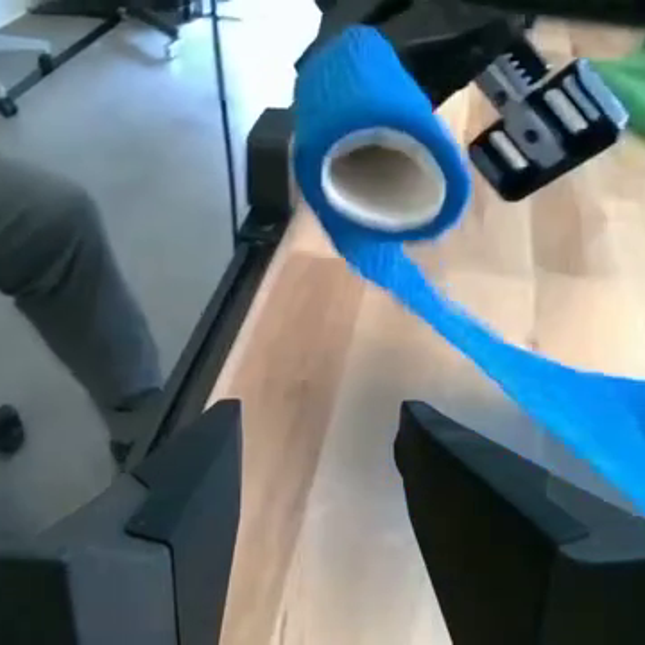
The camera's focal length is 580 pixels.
### How far must you still advance to be level with the roll located at (x=375, y=147)? In inches, please. Leave out the unit.
0.7

### Are you pointing at the roll located at (x=375, y=147) closely enough that the miss is under 1 in? (Y/N)
N

